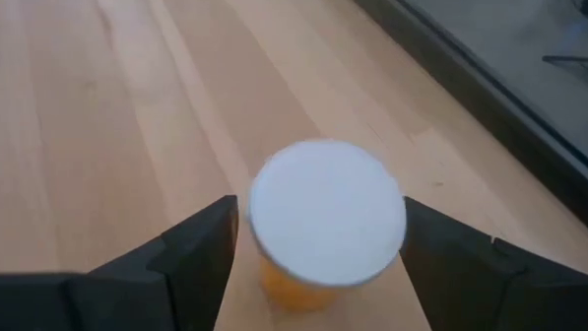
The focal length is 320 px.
How far from the camera would you say the spot at (340, 131) is in centimetres? Leave out the unit.
=> 20.5
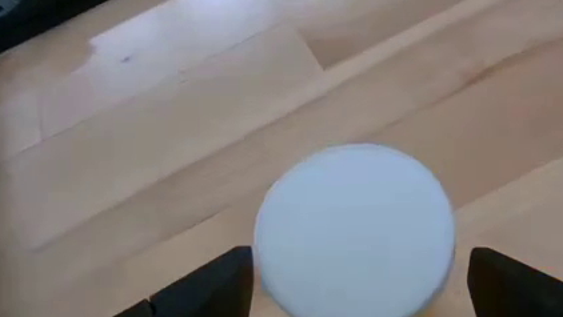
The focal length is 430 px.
How far from the camera would you say the spot at (11, 24) is in centimetres? Leave out the unit.
=> 29.1
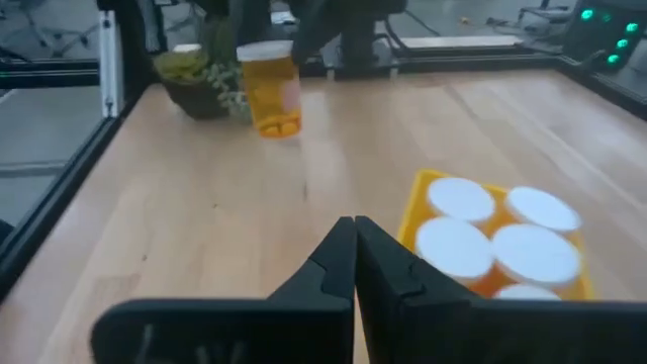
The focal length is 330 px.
How far from the camera would you say the spot at (375, 123) is in centimetres? Leave out the unit.
=> 43.5
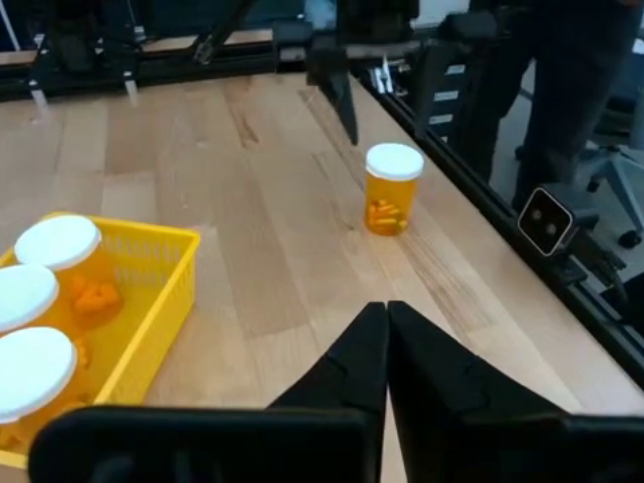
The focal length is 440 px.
How far from the camera would you say the spot at (38, 137) is in centimetres? Leave out the unit.
=> 47.4
